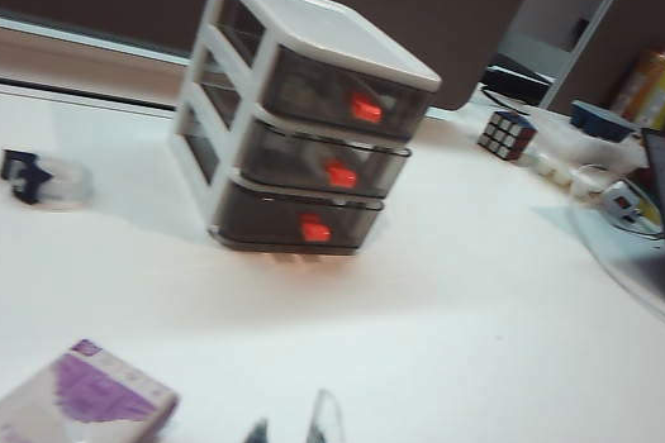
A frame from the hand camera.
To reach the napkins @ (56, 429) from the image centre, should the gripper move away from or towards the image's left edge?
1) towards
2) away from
1
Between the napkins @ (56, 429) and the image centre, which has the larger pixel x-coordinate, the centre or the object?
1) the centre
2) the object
1
